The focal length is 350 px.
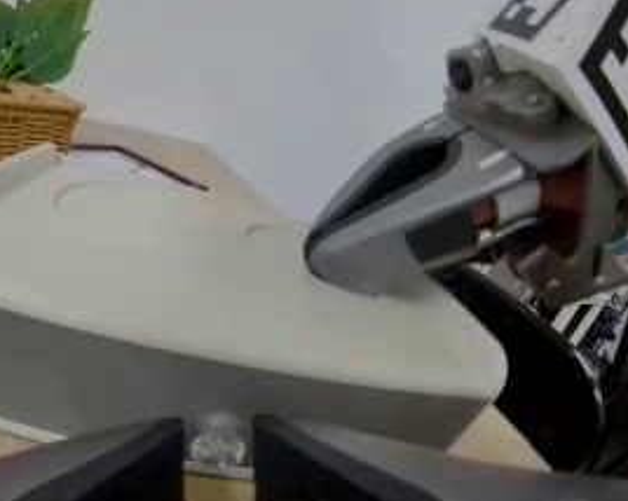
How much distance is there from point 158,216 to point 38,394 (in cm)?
10.1

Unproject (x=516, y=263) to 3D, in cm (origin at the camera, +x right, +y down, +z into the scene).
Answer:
(10.6, 0.6, 18.4)

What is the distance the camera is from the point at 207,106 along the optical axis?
84.7 centimetres

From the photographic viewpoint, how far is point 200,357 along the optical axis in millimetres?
98

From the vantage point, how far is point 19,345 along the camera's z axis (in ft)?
0.260

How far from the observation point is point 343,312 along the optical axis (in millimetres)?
153

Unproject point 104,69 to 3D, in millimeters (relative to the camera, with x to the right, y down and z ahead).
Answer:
(-461, -436, 665)

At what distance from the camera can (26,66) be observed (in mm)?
274

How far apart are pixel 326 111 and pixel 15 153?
3.113ft

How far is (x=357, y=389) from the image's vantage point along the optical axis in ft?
0.399

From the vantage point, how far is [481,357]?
159mm

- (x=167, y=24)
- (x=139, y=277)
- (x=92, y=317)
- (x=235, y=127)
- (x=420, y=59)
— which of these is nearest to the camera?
(x=92, y=317)

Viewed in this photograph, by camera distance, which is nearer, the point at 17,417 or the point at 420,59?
the point at 17,417

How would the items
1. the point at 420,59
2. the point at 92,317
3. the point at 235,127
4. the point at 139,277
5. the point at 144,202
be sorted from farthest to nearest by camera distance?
the point at 420,59
the point at 235,127
the point at 144,202
the point at 139,277
the point at 92,317

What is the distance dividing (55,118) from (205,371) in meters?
0.259

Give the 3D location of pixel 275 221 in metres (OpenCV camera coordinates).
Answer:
(-0.024, -0.019, 0.228)

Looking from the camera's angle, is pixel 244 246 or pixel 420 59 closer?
pixel 244 246

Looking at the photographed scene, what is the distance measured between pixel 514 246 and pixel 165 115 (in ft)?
2.757

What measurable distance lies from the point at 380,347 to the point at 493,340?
0.062 metres

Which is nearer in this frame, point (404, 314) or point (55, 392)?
point (55, 392)

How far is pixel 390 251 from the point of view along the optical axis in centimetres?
15.8

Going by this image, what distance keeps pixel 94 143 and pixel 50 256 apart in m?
0.486

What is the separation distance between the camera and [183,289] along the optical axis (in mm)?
118
